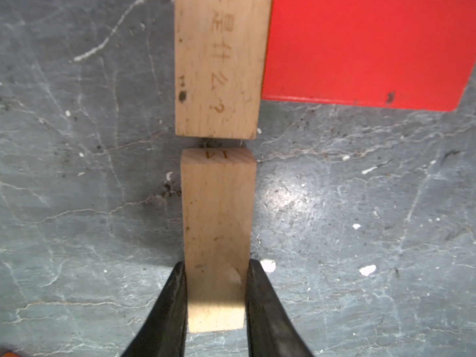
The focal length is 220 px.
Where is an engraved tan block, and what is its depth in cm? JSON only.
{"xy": [219, 53], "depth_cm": 5.8}
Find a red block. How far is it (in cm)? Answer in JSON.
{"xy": [371, 43], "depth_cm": 5.8}
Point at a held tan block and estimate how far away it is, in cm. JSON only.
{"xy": [217, 218], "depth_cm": 7.6}
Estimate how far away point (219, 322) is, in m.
0.090
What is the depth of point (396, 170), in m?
0.088
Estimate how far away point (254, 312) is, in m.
0.076
